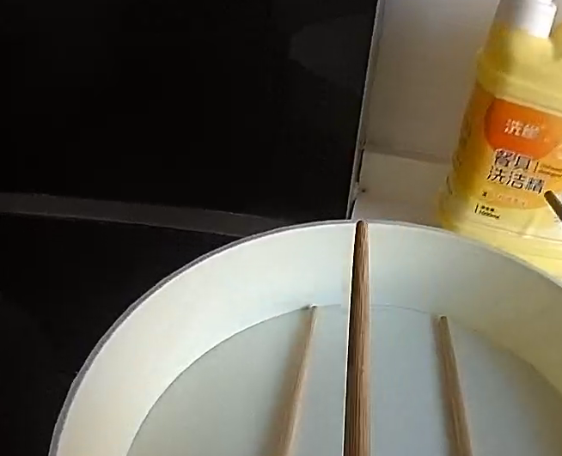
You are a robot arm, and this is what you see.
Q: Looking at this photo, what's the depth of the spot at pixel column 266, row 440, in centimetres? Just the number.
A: 24.1
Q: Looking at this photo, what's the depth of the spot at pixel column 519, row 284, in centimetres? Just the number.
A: 26.8
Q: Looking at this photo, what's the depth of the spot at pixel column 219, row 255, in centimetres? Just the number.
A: 26.2
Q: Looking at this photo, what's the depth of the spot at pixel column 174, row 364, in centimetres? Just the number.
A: 26.5
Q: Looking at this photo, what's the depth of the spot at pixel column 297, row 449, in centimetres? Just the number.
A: 23.7
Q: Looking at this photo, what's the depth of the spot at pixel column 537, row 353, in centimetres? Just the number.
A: 27.1
